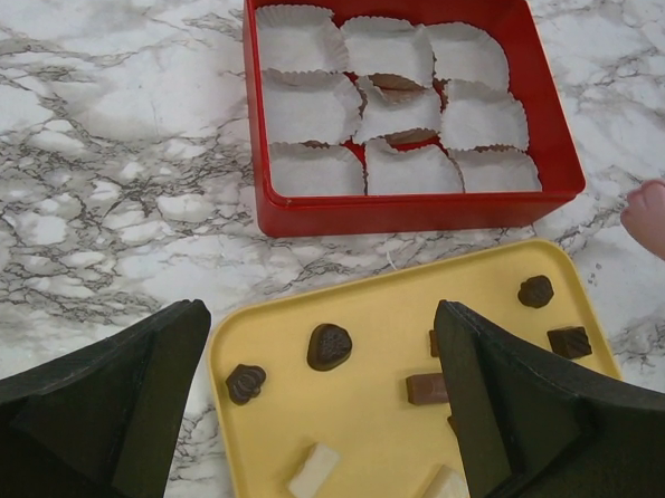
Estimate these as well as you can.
depth of the spot at pixel (219, 35): 0.379 meters.
viewer distance to the spot at pixel (56, 109): 0.325 meters.
depth to the chocolate at (330, 347): 0.296 meters.
sensor-to-spot at pixel (401, 421) distance: 0.307 meters.
the spot at pixel (578, 249) range from camera: 0.394 meters.
the spot at pixel (224, 363) camera depth: 0.291 meters.
the spot at pixel (179, 391) vs the spot at pixel (577, 3) nearer camera: The spot at pixel (179, 391).
